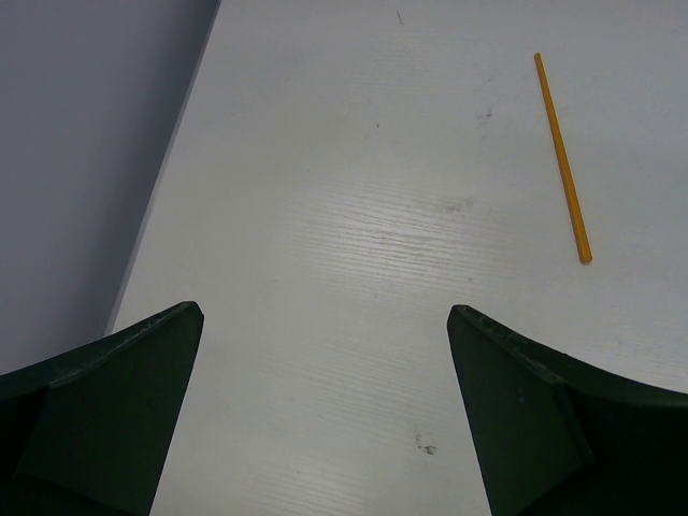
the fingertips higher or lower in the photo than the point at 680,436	Higher.
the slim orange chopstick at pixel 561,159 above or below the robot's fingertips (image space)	Above.
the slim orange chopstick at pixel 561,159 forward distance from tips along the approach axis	7.7 inches.
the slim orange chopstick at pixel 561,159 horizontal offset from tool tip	Right 7.2 inches.
